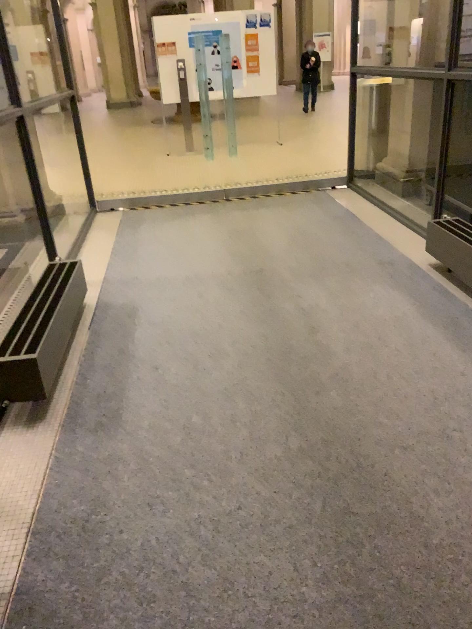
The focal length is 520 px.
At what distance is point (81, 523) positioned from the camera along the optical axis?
1716mm

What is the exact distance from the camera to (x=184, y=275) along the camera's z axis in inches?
144

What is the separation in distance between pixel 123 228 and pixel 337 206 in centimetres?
198

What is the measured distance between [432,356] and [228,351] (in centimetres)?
98

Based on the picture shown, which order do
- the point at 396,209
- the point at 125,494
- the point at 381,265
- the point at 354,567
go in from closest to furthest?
the point at 354,567 → the point at 125,494 → the point at 381,265 → the point at 396,209

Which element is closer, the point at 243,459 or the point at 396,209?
the point at 243,459

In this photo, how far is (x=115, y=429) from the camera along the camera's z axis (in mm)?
2146

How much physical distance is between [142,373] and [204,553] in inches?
43.0

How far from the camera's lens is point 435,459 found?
1.85 m

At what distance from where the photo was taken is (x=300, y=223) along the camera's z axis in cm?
450

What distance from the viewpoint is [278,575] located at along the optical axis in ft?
4.91

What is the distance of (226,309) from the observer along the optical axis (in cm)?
309

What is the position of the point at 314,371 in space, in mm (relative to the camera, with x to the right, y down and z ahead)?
(371, 295, 2434)

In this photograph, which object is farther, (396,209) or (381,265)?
(396,209)

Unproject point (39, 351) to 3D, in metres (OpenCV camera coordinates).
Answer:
(-0.86, 0.19, 2.31)

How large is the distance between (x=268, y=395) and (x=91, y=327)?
4.04 ft

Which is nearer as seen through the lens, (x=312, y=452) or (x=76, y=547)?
(x=76, y=547)

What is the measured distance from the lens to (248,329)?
285 centimetres

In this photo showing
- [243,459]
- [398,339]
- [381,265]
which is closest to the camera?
[243,459]

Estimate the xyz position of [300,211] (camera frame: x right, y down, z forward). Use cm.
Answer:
(60, -89, 481)

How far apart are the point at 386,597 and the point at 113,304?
2335 millimetres

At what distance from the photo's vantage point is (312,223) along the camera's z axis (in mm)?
4477

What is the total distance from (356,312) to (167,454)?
4.72 ft
